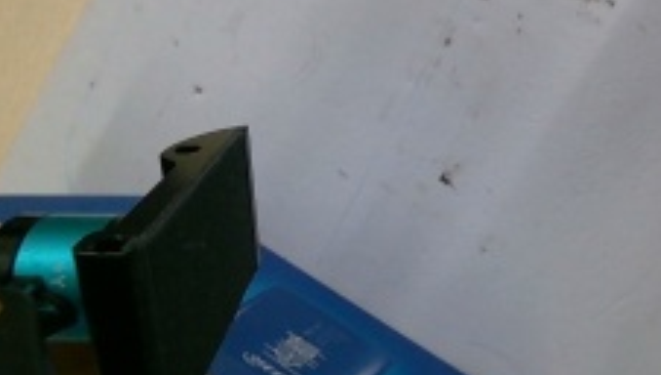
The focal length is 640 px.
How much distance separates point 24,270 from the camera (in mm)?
81

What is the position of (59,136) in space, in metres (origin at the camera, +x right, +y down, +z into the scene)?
(-0.162, -0.032, 0.410)

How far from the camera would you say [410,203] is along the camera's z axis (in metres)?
0.350

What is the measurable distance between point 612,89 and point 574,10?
48 millimetres

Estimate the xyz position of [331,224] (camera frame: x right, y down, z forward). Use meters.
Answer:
(0.002, 0.020, 0.363)

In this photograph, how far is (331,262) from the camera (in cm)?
36.3

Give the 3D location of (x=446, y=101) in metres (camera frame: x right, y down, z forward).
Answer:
(0.064, -0.048, 0.345)

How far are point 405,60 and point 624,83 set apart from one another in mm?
120

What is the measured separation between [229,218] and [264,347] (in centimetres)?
15.9

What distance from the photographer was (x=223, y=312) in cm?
9.8

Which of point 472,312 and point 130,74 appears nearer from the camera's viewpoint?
point 472,312

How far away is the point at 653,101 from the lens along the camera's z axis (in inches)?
12.34

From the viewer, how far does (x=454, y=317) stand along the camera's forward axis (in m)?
0.343

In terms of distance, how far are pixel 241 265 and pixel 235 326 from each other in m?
0.154

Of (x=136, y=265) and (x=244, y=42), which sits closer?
(x=136, y=265)

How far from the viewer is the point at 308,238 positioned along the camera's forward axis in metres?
0.367

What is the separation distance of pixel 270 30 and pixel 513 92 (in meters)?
0.145

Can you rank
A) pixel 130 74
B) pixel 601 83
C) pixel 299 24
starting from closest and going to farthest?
pixel 601 83, pixel 299 24, pixel 130 74

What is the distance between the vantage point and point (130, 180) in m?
0.397

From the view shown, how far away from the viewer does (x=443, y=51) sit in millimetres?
346

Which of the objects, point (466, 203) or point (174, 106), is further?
point (174, 106)

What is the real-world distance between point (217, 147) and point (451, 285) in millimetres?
265

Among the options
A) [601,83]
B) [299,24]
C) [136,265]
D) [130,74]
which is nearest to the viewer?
[136,265]
